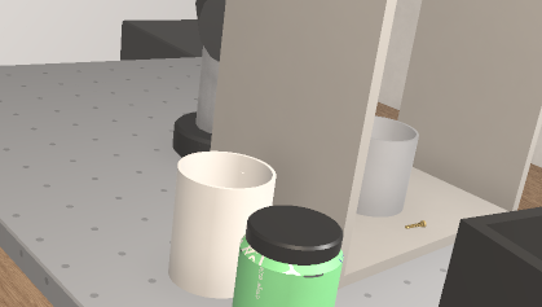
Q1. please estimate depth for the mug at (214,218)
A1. About 64.4 cm.

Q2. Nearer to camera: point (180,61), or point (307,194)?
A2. Point (307,194).

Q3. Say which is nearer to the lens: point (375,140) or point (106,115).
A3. Point (375,140).

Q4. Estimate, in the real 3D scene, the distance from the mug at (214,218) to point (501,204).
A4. About 42.0 cm.

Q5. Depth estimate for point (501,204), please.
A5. About 91.4 cm.

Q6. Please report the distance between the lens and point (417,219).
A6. About 85.0 cm.

